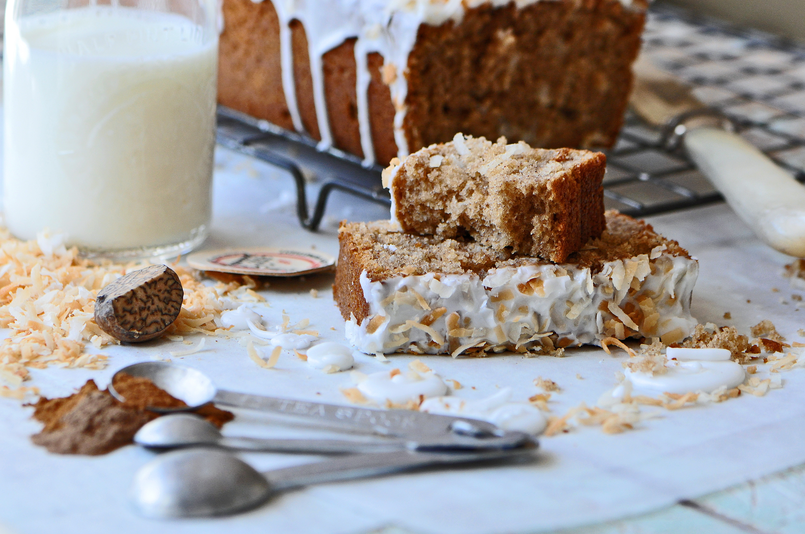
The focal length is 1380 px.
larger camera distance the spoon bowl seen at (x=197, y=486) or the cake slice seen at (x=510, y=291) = the cake slice
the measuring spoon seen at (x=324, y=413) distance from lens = 32.6 cm
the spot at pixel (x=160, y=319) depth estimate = 37.4 cm
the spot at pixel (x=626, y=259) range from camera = 38.0 cm
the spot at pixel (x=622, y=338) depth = 38.3 cm
